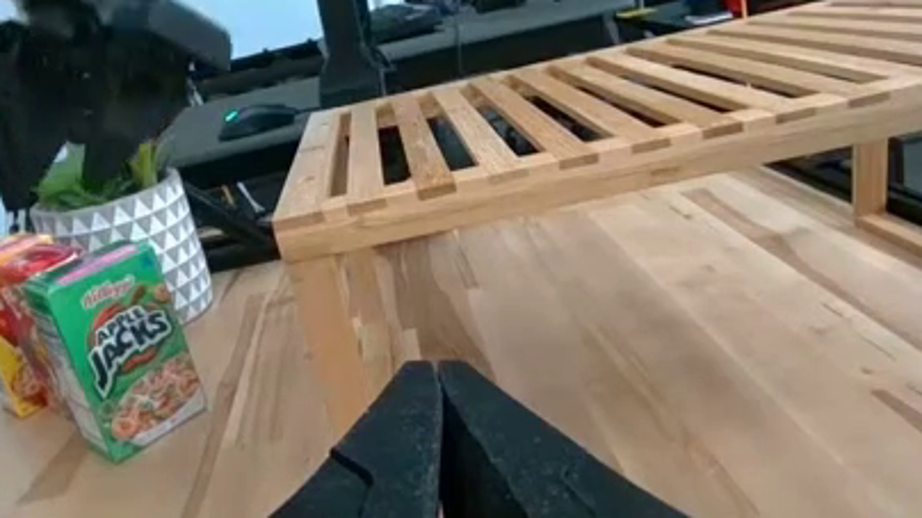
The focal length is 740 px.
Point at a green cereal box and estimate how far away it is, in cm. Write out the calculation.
Location: (126, 384)
Edges: (84, 262), (147, 443)
Apparent size = √((147 - 84)² + (443 - 262)²) = 192 px
Physical size ≈ 12.6 cm
Depth = focal length · physical size / apparent size = 740 · 12.6 / 192 = 48.6 cm
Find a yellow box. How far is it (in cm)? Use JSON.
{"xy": [17, 386], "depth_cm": 54.9}
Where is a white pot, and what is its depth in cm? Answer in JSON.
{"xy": [147, 215], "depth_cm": 61.5}
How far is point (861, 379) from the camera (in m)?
0.386
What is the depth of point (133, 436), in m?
0.473
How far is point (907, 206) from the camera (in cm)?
53.1
